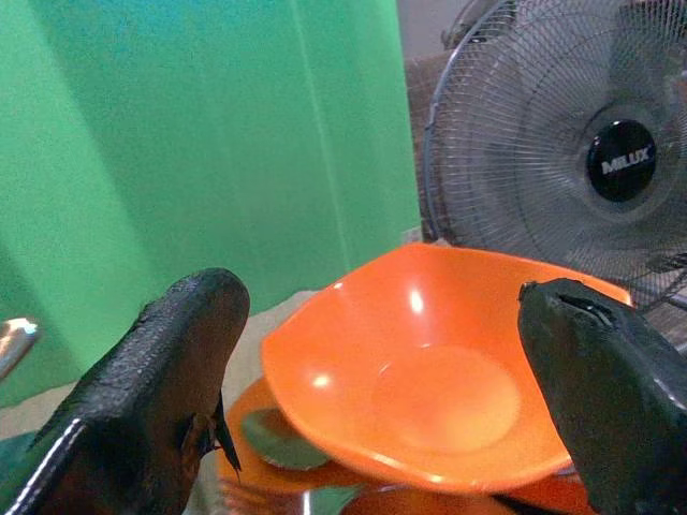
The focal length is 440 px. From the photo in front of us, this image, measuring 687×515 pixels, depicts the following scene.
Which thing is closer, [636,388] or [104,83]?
[636,388]

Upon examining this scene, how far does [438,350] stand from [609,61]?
1.385ft

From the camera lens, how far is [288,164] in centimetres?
35.4

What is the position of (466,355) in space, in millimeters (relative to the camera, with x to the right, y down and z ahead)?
(78, 63, 289)

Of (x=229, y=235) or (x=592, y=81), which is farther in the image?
(x=592, y=81)

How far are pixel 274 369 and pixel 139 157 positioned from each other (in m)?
0.188

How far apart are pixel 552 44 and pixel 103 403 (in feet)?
1.847

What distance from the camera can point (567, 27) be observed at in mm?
483

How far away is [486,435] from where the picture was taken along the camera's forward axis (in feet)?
0.765

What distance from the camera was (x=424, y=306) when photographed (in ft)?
1.016

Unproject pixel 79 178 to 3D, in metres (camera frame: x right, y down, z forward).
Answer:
(-0.188, -0.058, 0.303)

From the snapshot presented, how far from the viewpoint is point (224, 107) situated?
0.322 metres

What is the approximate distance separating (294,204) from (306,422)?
0.673 ft

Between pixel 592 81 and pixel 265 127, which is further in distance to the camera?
pixel 592 81

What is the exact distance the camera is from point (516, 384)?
256 mm

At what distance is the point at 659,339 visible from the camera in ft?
0.220

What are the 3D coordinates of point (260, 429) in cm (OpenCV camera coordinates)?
(-5.3, 10.1, 26.1)

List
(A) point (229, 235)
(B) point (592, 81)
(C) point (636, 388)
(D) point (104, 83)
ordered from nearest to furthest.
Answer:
(C) point (636, 388) < (D) point (104, 83) < (A) point (229, 235) < (B) point (592, 81)

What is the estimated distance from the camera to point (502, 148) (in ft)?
1.575

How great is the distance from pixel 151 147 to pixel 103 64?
0.194ft

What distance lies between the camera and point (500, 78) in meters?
0.476

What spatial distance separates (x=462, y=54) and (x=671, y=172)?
11.55 inches

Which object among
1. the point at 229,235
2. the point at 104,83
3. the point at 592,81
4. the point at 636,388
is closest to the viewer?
the point at 636,388
